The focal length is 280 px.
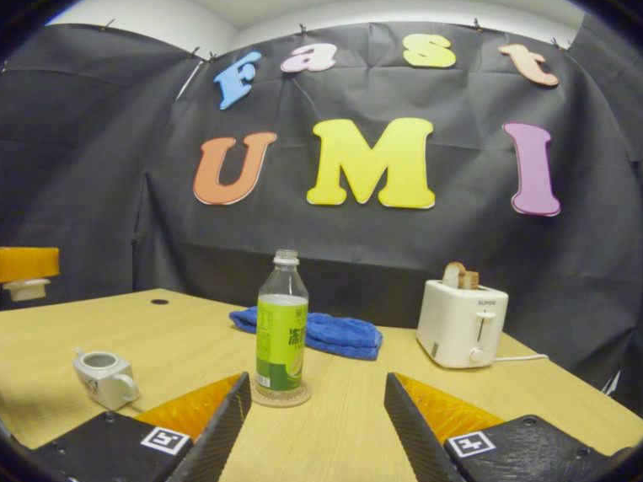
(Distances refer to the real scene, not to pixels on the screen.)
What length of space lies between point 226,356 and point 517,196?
2.492 feet

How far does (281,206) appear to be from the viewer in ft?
2.613

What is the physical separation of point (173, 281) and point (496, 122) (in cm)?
126.3

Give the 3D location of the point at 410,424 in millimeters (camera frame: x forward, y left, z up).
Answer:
(86, -39, -89)

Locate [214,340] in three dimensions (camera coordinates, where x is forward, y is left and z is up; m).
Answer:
(0.480, 0.218, -0.225)

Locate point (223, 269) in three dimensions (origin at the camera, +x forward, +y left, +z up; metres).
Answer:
(0.840, 0.321, -0.101)

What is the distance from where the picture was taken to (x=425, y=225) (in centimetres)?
64.2

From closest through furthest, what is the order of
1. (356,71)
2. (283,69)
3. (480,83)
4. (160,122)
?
(480,83) < (356,71) < (283,69) < (160,122)

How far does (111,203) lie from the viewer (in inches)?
34.43

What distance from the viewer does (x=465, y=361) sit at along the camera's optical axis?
0.379m

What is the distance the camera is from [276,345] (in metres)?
0.287

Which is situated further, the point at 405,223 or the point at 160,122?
the point at 160,122

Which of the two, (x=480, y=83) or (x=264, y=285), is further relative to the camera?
(x=480, y=83)

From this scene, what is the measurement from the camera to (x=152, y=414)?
7.5 cm

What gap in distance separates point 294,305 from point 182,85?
1583 millimetres

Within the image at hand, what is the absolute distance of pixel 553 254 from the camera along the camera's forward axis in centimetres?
49.8

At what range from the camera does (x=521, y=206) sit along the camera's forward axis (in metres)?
0.531

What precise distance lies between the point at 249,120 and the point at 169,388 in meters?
0.998

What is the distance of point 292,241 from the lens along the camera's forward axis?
0.764 m

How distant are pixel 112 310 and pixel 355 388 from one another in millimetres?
644

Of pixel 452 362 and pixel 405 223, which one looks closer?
pixel 452 362

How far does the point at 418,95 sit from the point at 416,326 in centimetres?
78.5

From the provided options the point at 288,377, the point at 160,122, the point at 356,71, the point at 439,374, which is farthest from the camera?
the point at 160,122
